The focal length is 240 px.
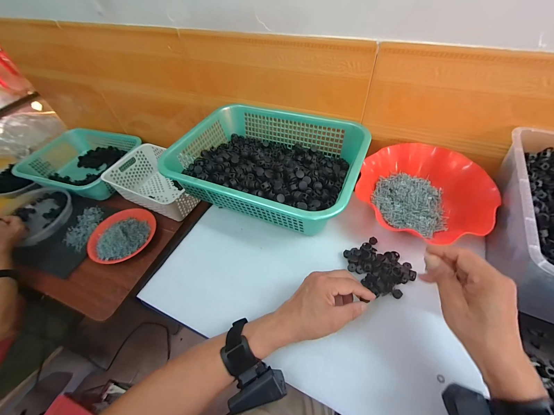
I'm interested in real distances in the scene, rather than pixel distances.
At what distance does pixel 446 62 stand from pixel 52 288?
1110 millimetres

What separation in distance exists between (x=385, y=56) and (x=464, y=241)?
1.239 ft

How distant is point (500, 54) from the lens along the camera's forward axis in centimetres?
37.4

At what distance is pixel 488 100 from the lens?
0.42 metres

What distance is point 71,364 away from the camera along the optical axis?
2.964ft

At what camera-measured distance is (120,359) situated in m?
1.04

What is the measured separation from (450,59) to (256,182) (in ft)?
1.27

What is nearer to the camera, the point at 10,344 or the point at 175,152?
the point at 175,152

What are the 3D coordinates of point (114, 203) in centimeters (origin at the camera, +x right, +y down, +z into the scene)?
(-59.2, -1.6, 87.8)

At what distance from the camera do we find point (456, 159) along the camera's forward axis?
47.6cm

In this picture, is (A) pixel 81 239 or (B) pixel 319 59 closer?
(B) pixel 319 59

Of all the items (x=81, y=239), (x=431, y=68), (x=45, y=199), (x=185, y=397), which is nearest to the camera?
(x=185, y=397)

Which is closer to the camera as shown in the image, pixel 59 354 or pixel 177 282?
pixel 177 282

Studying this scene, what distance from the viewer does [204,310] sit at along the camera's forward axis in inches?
16.52

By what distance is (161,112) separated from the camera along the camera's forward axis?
1031mm

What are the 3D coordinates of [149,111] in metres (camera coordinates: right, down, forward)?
(-0.540, -0.407, 1.024)

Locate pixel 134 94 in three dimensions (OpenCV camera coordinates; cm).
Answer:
(-57.3, -45.3, 96.7)

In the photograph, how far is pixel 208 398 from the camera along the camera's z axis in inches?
11.75

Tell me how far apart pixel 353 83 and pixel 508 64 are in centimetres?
23.8

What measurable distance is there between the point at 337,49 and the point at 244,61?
0.23 m

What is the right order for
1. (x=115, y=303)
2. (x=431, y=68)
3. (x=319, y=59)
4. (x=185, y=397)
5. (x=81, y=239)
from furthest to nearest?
(x=81, y=239) > (x=115, y=303) > (x=319, y=59) > (x=431, y=68) > (x=185, y=397)

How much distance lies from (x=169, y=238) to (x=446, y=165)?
76.5 centimetres

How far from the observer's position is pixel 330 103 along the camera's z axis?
1.796ft
